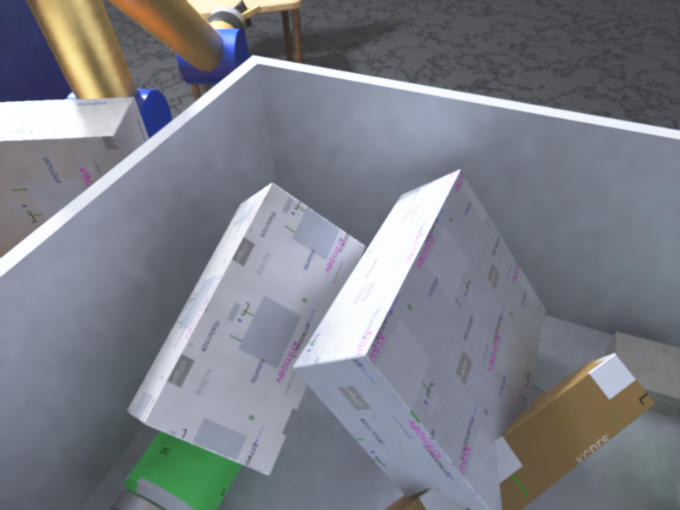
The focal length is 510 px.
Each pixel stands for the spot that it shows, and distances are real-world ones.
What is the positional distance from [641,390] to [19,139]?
49.9 centimetres

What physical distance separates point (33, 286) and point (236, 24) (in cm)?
61.2

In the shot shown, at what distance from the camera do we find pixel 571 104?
2.007 metres

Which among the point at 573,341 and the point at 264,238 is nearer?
the point at 264,238

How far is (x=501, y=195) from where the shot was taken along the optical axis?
441 millimetres

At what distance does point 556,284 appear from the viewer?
483 millimetres

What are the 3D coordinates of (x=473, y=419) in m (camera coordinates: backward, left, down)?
(-0.320, -0.084, 0.104)

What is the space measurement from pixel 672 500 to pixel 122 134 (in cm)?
52.1

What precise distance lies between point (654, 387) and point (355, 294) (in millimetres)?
285

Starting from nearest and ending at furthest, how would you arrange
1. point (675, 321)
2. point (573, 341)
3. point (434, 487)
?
point (434, 487) → point (675, 321) → point (573, 341)

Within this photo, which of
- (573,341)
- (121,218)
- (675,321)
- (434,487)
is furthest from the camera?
(573,341)

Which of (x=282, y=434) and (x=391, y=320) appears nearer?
(x=391, y=320)

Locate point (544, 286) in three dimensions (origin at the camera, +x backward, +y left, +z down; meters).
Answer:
(-0.491, -0.199, 0.031)

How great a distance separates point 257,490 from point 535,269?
31.7cm

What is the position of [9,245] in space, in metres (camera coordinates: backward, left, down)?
(-0.477, 0.311, -0.009)

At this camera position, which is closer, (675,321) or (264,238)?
(264,238)

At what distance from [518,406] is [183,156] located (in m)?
0.316

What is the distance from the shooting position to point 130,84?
0.504 metres

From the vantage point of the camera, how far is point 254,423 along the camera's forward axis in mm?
327

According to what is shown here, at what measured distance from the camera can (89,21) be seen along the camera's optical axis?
1.444ft

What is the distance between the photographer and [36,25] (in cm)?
68.2

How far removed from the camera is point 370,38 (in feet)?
8.233

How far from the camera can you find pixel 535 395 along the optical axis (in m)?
0.417
